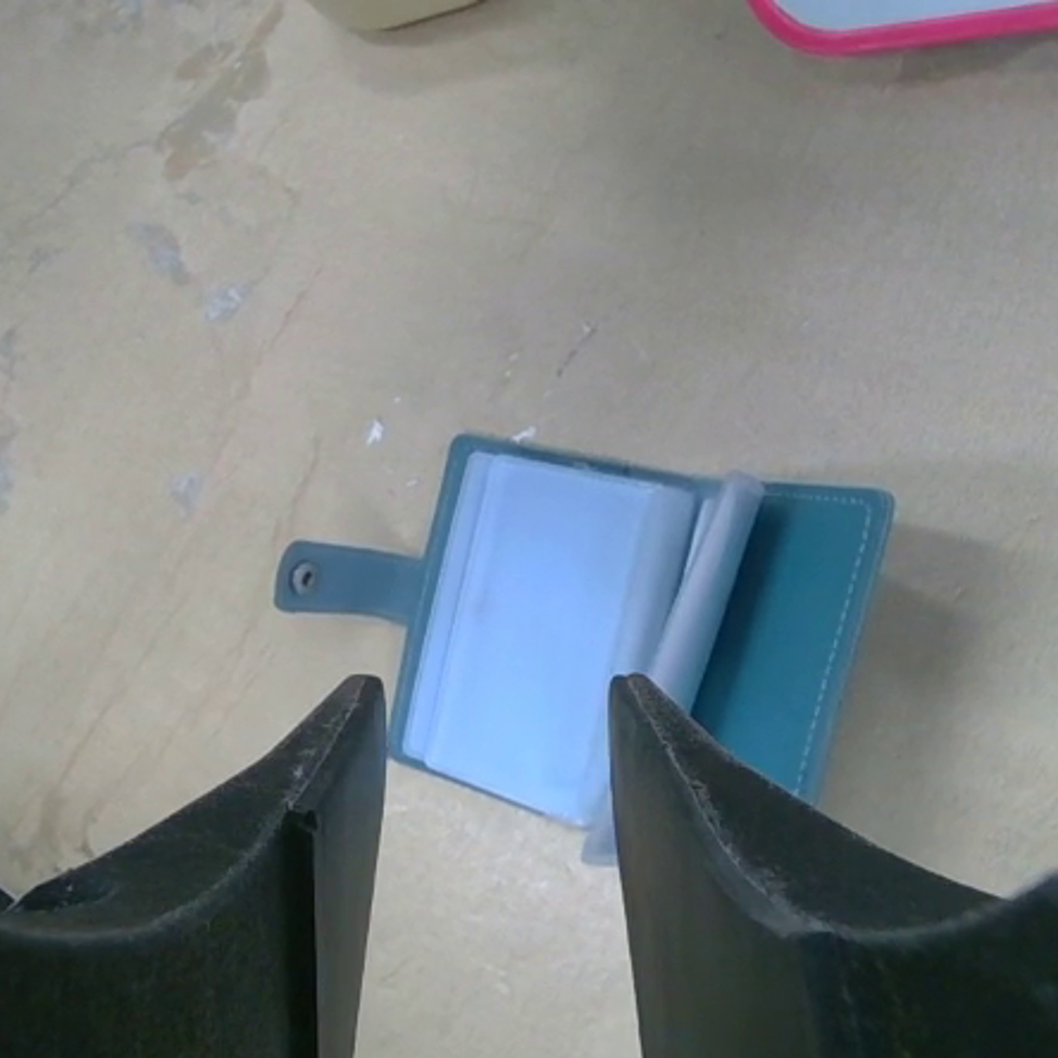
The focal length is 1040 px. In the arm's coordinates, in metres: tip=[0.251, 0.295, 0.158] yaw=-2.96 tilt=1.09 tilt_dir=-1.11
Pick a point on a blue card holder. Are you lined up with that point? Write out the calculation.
Blue card holder: pixel (770, 696)
Going straight down, the gripper lands at: (754, 707)
Gap right in the picture ≈ 0.016 m
Gap up in the picture ≈ 0.001 m
Picture right, in the arm's axes = (cos(yaw), sin(yaw)) = (cos(-2.96), sin(-2.96)) = (-0.984, -0.181)
Picture up, in the arm's axes = (-sin(yaw), cos(yaw)) = (0.181, -0.984)
Move = gap right × picture right + gap up × picture up = 0.016 × (-0.984, -0.181) + 0.001 × (0.181, -0.984) = (-0.016, -0.004) m
Target = tip + move = (0.251, 0.295) + (-0.016, -0.004) = (0.235, 0.291) m
Distance to move = √((-0.016)² + (-0.004)²) = 0.016 m
Lined up (within 0.02 m)? 0.016 < 0.02, so yes
